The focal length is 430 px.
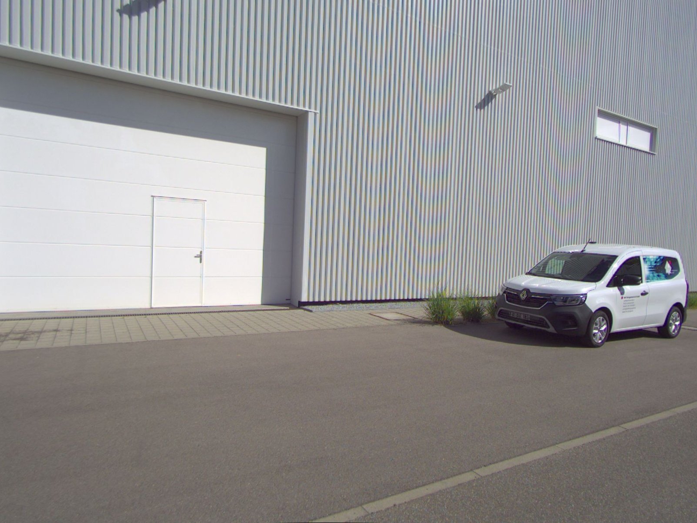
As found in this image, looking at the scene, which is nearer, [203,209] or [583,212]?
[203,209]

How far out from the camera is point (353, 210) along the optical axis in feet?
34.7

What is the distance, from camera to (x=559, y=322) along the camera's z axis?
7449 mm

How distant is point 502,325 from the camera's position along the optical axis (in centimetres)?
891

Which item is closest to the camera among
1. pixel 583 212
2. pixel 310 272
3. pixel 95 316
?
pixel 95 316

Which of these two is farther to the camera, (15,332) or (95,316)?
(95,316)

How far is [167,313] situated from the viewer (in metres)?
8.56

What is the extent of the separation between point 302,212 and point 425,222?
3.77 metres

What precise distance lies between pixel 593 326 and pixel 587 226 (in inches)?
375

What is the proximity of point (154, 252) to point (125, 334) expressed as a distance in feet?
8.91

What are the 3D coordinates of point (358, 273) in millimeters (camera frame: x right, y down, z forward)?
(235, 282, 10815)

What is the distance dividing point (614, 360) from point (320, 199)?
21.3ft

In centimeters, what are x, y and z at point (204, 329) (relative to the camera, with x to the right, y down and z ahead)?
(-245, 109, 713)

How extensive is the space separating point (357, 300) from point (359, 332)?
347 cm

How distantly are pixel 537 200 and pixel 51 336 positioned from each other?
1372cm

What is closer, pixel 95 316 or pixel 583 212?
pixel 95 316

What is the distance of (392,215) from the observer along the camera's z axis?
36.8 ft

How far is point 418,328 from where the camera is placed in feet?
26.7

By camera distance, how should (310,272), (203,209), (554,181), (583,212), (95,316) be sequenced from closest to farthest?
(95,316)
(203,209)
(310,272)
(554,181)
(583,212)

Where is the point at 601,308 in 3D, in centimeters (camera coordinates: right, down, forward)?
(456, 81, 794)

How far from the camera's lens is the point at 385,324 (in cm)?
836

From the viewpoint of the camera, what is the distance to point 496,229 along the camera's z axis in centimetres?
1340

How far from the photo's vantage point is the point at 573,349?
7157 millimetres
